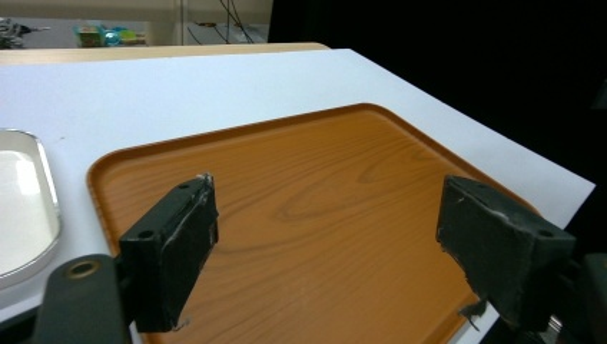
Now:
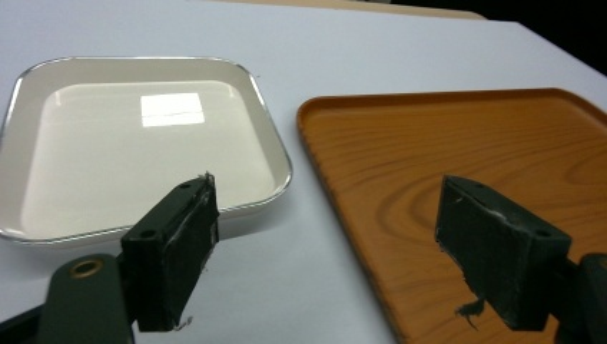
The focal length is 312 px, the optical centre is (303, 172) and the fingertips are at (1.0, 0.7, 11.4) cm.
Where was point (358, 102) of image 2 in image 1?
[164, 147]
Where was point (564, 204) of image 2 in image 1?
[353, 203]
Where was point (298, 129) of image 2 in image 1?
[87, 186]
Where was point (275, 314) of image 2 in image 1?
out of view
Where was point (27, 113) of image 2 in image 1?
out of view
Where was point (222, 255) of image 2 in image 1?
out of view
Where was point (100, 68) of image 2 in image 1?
out of view
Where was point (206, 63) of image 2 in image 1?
out of view
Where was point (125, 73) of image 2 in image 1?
out of view
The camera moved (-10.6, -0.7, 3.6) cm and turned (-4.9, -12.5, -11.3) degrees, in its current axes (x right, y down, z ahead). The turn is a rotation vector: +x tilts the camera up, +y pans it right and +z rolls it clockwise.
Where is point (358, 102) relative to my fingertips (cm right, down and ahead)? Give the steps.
Same point in image 1: (164, 147)
Lens distortion: small
Without the rotation = (164, 147) rotated by (4.9, 12.5, 11.3) degrees = (247, 104)
Disparity in x = 247 - 358 = -111 px
Pixels from centre = 247 - 303 = -56 px
Depth = (focal length × move right - pixels from centre × move ahead) / disparity = (312 × (-10.6) - (-56) × 3.6) / (-111) = (-3307.2 - (-201.6)) / (-111) = -3105.6 / (-111) = 28.0 cm
Right of the camera = (x - centre x) × depth / focal length = (358 - 303) × 28.0 / 312 = 4.9 cm
Down from the camera = (y - centre y) × depth / focal length = (102 - 172) × 28.0 / 312 = -6.3 cm
Offset = (right, down, depth) - fingertips = (4.9, -6.3, 28.0) - (1.0, 0.7, 11.4) = (3.9, -7.0, 16.6) cm
Between the fingers? no
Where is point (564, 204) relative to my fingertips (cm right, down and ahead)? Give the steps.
Same point in image 1: (353, 203)
Lens distortion: small
Without the rotation = (353, 203) rotated by (4.9, 12.5, 11.3) degrees = (421, 194)
Disparity in x = 421 - 564 = -143 px
Pixels from centre = 421 - 303 = 118 px
Depth = (focal length × move right - pixels from centre × move ahead) / disparity = (312 × (-10.6) - 118 × 3.6) / (-143) = (-3307.2 - 424.8) / (-143) = -3732 / (-143) = 26.1 cm
Right of the camera ≈ 22.1 cm
Down from the camera ≈ 2.7 cm
Offset = (right, down, depth) - fingertips = (22.1, 2.7, 26.1) - (1.0, 0.7, 11.4) = (21.1, 2.0, 14.7) cm
Between the fingers? no
